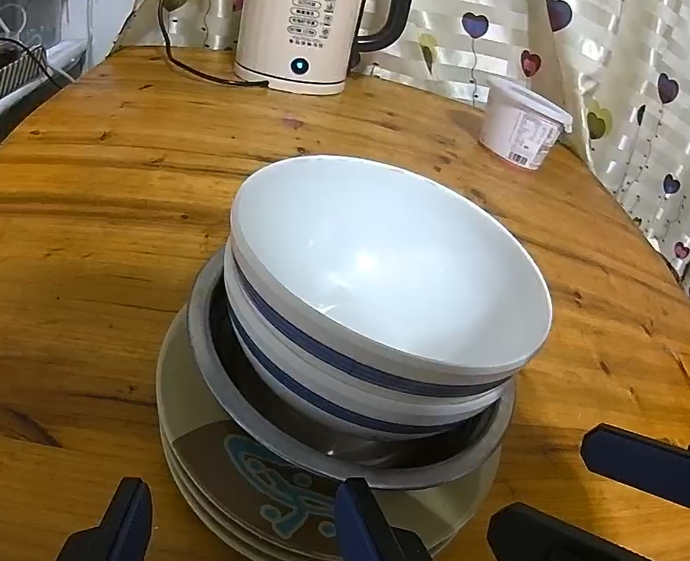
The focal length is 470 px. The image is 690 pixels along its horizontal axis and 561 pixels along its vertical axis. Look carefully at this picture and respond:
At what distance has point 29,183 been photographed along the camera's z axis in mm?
294

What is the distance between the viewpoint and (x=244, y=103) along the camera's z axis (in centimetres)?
48.5

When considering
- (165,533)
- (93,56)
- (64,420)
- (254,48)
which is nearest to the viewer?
(165,533)

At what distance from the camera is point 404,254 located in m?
0.192

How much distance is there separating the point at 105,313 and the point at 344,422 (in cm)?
15.6

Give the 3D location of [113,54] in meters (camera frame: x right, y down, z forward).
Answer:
(-0.307, -0.346, 0.573)

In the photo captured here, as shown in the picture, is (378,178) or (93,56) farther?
(93,56)

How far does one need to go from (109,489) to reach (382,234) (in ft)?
0.499

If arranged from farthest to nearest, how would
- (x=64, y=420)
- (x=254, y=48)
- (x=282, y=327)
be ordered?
(x=254, y=48) > (x=64, y=420) > (x=282, y=327)

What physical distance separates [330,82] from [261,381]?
0.506 m

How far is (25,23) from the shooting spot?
50.5 cm

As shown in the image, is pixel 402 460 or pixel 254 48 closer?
pixel 402 460

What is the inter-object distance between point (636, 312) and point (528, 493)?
0.275 metres

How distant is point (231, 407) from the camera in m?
0.131

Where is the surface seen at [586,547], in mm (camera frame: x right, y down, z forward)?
(64, 60, 93)

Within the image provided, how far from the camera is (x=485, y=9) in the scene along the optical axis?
679 mm

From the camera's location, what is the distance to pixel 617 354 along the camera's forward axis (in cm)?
33.4

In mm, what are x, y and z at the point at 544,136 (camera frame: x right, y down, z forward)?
(252, -184, 531)

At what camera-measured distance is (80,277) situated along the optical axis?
237 mm

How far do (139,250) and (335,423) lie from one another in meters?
0.189

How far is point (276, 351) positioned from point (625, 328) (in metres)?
0.364

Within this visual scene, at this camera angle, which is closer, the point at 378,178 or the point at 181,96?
the point at 378,178

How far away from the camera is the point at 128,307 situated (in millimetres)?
230
